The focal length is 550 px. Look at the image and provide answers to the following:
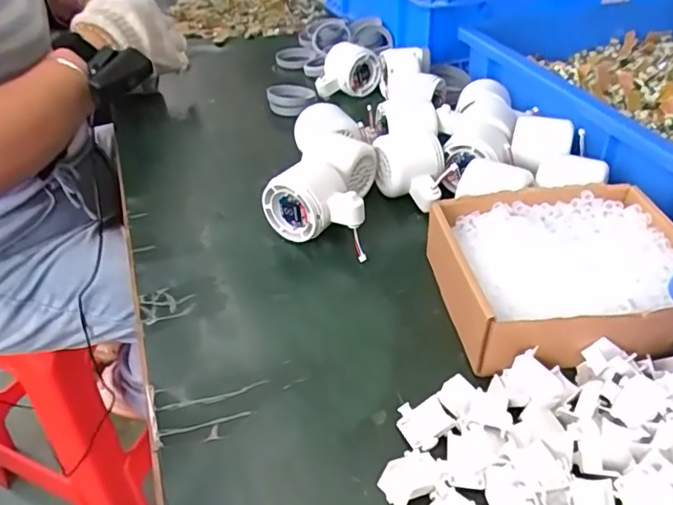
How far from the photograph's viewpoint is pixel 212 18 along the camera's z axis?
922 millimetres

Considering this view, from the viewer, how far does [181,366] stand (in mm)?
361

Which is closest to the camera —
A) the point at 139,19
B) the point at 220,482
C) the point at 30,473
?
the point at 220,482

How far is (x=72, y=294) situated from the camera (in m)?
0.666

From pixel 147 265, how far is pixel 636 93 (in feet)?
1.815

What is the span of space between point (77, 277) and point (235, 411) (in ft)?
1.446

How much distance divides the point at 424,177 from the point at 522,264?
0.147m

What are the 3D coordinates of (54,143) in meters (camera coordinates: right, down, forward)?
(-0.276, -0.106, 0.536)

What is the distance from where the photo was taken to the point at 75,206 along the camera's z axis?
71.0 cm

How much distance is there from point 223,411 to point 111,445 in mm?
722

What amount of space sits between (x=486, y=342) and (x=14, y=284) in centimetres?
58.1

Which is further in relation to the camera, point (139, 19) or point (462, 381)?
point (139, 19)

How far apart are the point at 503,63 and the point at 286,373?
0.469 m

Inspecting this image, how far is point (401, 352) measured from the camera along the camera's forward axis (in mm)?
373

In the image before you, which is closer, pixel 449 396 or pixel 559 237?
pixel 449 396

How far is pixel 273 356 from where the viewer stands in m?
0.368

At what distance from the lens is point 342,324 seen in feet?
1.282

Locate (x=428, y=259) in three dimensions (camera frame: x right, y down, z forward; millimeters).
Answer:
(74, 6, 438)

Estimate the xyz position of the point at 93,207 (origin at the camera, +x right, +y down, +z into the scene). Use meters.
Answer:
(-0.328, -0.060, 0.737)

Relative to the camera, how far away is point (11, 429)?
103.1cm

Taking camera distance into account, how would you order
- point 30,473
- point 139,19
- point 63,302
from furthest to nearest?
point 30,473
point 63,302
point 139,19

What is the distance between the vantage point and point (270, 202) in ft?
1.499
